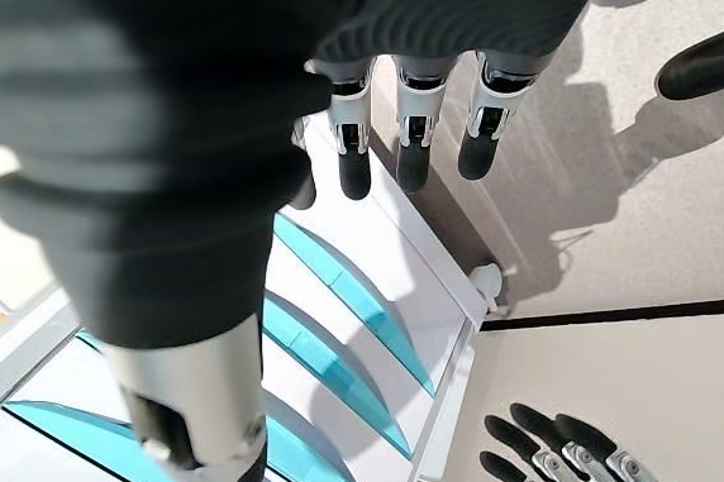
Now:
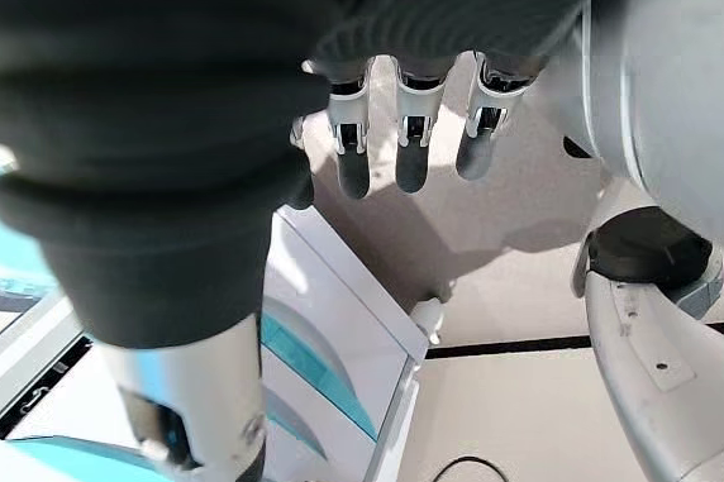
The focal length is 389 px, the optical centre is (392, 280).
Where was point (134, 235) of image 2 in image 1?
on the gripper
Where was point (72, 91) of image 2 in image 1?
on the gripper
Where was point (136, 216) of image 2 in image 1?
on the gripper
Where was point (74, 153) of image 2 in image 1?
on the gripper
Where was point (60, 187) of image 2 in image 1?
on the gripper
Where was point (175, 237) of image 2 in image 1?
on the gripper
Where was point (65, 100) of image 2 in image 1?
on the gripper
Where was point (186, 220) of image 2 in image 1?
on the gripper
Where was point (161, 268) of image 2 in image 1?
on the gripper
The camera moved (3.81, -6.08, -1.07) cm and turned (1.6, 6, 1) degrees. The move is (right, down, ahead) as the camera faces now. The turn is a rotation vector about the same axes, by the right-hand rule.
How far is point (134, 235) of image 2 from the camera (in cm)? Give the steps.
Match in image 1: it moves with the camera, so can't triangulate
Depth: about 4.7 cm
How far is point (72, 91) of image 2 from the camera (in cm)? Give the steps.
Match in image 1: it moves with the camera, so can't triangulate
Depth: about 3.9 cm
